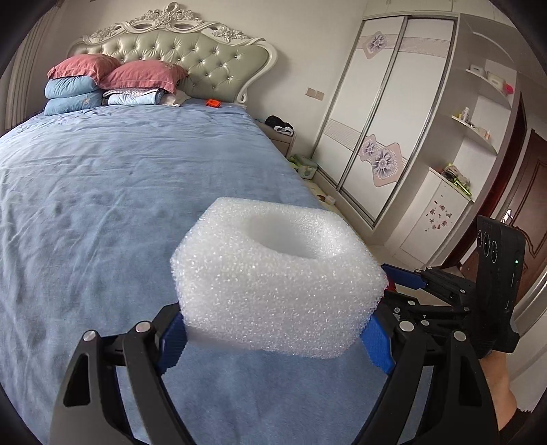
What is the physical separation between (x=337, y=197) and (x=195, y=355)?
6.013 feet

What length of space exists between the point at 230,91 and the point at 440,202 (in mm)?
1877

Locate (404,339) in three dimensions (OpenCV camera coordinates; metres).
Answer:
(0.049, 0.041, 0.060)

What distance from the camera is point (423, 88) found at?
939mm

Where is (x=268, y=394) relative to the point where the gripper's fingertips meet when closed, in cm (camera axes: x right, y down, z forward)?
(-0.5, 10.4, 0.6)

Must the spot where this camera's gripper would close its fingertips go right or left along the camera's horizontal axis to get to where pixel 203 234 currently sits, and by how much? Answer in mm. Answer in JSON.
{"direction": "left", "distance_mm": 30}

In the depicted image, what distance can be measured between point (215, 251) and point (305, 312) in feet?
0.14

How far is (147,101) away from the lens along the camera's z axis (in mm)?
1004

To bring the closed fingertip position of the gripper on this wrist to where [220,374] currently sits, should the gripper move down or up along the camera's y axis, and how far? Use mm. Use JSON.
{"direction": "down", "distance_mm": 87}

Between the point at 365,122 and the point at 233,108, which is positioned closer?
the point at 233,108

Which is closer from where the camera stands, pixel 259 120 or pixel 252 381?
pixel 252 381

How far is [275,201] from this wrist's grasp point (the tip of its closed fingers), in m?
0.31

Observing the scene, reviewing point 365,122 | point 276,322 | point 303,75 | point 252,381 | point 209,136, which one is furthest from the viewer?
point 303,75

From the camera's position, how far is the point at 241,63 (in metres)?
1.37

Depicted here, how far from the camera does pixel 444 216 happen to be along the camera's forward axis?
1142 millimetres

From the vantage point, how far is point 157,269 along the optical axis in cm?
20.5

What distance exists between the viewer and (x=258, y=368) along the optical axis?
0.15 meters

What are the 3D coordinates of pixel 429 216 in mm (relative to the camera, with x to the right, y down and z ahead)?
(1116, -87, 1214)

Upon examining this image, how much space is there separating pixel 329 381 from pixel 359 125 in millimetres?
1900

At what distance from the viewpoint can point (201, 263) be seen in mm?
73

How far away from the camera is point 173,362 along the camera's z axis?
0.07 metres

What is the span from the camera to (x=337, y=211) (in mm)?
1753

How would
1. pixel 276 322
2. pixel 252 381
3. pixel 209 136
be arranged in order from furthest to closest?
1. pixel 209 136
2. pixel 252 381
3. pixel 276 322

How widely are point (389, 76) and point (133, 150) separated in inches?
72.92

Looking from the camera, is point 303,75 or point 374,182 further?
point 303,75

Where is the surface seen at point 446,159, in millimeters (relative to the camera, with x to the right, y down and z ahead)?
(1311, -531, 1139)

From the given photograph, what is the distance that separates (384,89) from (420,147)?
2.194 ft
